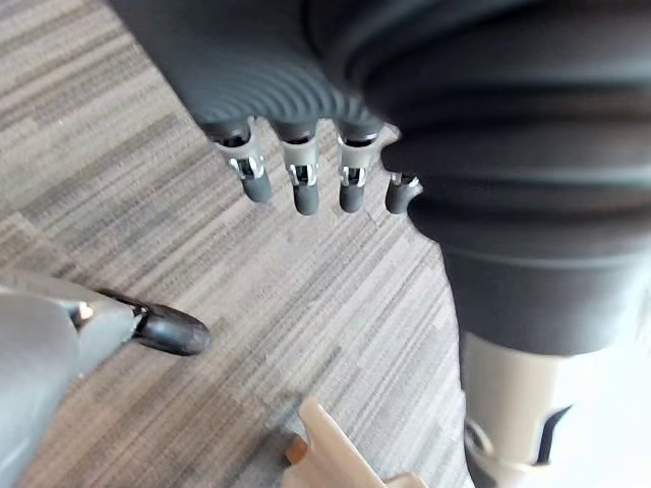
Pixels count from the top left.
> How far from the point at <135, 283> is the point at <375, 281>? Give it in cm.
43.7cm
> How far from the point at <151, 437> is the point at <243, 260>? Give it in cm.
29.3cm
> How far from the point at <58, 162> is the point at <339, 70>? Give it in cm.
53.4cm
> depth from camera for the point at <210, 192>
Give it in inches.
20.3in
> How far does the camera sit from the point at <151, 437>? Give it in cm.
45.1cm
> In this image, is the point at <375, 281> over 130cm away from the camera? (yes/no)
No
